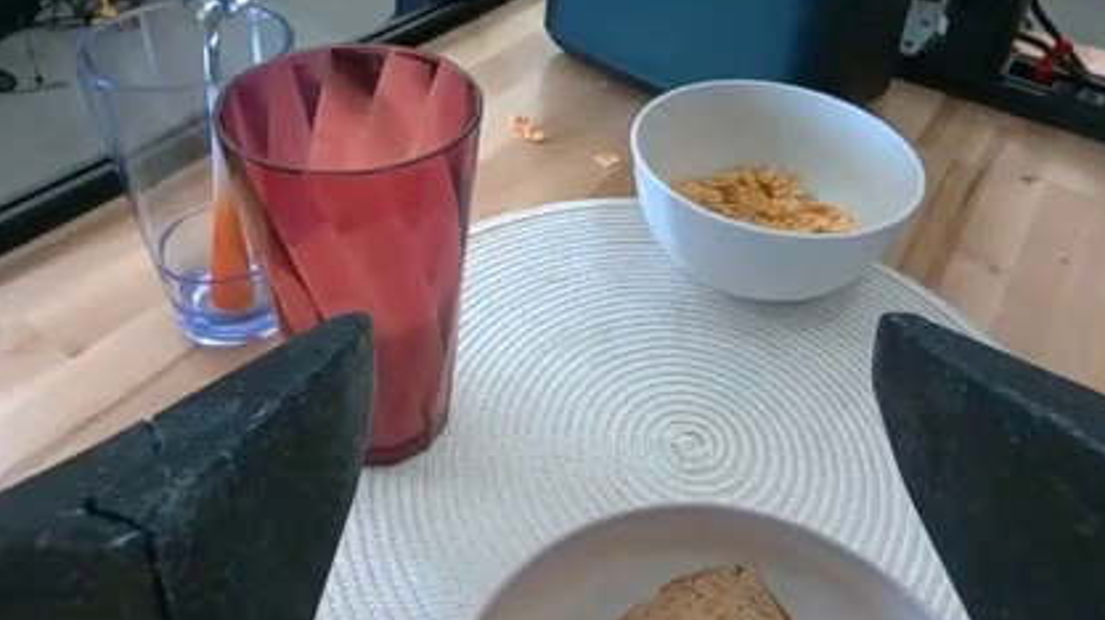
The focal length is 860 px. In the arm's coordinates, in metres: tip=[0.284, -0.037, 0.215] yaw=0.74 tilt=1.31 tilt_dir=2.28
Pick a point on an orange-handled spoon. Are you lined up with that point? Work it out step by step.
Orange-handled spoon: pixel (218, 49)
Going straight down, the gripper lands: below the image
Gap right in the image ≈ -0.144 m
Gap up in the image ≈ 0.256 m
Image right, in the arm's axes = (cos(yaw), sin(yaw)) = (cos(0.74), sin(0.74)) = (0.738, 0.674)
Image up, in the arm's axes = (-sin(yaw), cos(yaw)) = (-0.674, 0.738)
Move = gap right × image right + gap up × image up = -0.144 × (0.738, 0.674) + 0.256 × (-0.674, 0.738) = (-0.279, 0.092) m
Goal = tip + move = (0.284, -0.037) + (-0.279, 0.092) = (0.005, 0.055) m
Distance to move = √((-0.279)² + 0.092²) = 0.294 m
Lined up (within 0.02 m)? 0.294 ≥ 0.02, so no
